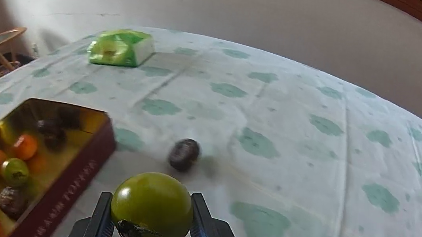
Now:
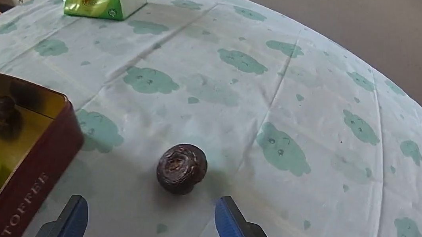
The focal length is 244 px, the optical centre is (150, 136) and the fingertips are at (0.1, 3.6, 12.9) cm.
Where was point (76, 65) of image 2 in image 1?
[105, 99]
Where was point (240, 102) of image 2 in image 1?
[225, 116]
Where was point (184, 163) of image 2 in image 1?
[186, 149]
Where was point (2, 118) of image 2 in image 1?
[53, 133]
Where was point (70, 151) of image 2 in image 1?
[107, 151]
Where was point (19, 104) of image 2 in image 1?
[64, 125]
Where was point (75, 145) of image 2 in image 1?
[111, 147]
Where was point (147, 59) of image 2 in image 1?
[157, 93]
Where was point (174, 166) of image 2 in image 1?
[179, 151]
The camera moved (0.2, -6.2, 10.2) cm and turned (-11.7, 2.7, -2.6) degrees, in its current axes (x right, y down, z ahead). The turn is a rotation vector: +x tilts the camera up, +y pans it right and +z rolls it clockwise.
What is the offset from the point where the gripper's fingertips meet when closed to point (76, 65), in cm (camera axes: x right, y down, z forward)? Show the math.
Same point in image 1: (105, 99)
Lens distortion: too large to triangulate
Depth ≈ 30.3 cm
Right of the camera ≈ -9.8 cm
Down from the camera ≈ -9.4 cm
Offset = (right, down, depth) − fingertips = (-9.8, -9.4, 30.3) − (0.1, 3.6, 12.9) = (-9.9, -13.0, 17.4) cm
Would the fingertips close on that exact spot? no
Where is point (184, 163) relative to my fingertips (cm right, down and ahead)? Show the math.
Same point in image 1: (186, 149)
Lens distortion: small
Without the rotation = (186, 149) rotated by (11.7, -2.7, 2.6) degrees = (175, 100)
Shift in y = 100 − 163 = -63 px
Pixels from centre = 100 − 136 = -36 px
Depth = (focal length × move down − pixels from centre × move ahead) ÷ shift = (244 × (-6.2) − (-36) × 10.2) ÷ (-63) = (-1512.8 − (-367.2)) ÷ (-63) = -1145.6 ÷ (-63) = 18.2 cm
Right of the camera = (x − centre x) × depth ÷ focal length = (184 − 150) × 18.2 ÷ 244 = 2.5 cm
Down from the camera = (y − centre y) × depth ÷ focal length = (163 − 136) × 18.2 ÷ 244 = 2.0 cm
Offset = (right, down, depth) − fingertips = (2.5, 2.0, 18.2) − (0.1, 3.6, 12.9) = (2.4, -1.6, 5.3) cm
Would the fingertips close on that exact spot? no
